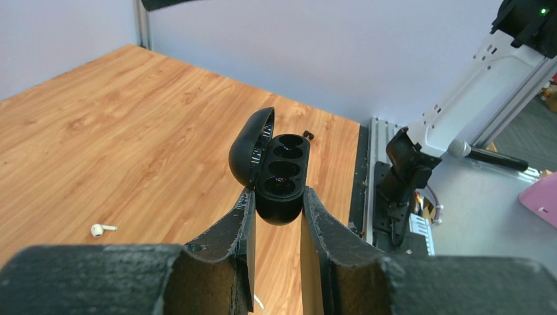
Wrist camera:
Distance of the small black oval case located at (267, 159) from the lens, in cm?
14.2 cm
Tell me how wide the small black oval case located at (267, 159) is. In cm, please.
4.1 cm
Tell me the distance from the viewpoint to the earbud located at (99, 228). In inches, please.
15.6 in
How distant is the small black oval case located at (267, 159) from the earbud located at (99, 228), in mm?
370 mm
